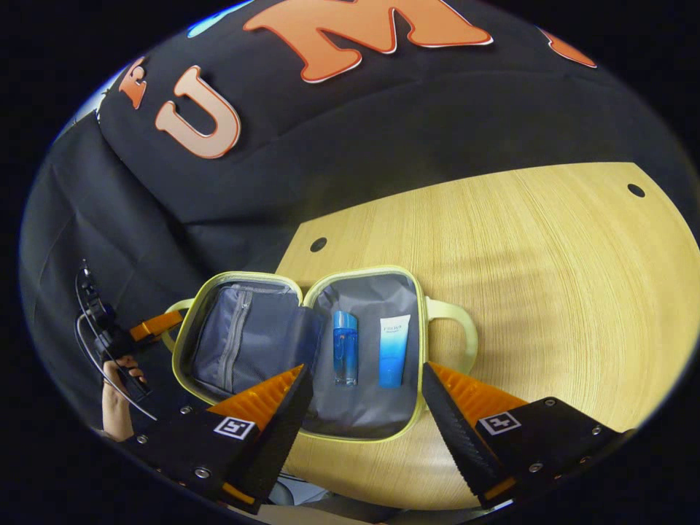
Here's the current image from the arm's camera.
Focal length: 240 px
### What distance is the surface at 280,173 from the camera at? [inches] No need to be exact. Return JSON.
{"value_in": 22}

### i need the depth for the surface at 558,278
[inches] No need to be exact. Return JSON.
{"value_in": 10}

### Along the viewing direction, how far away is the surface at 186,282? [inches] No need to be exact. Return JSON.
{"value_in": 29}

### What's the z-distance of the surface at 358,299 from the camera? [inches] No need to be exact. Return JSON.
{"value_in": 17}

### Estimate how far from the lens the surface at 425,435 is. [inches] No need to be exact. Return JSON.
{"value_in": 9}

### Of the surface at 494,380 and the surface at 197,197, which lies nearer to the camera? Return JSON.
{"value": "surface at 494,380"}

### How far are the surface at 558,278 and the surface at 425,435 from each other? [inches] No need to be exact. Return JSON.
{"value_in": 13}

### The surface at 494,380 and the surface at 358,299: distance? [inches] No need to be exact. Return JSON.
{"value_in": 11}

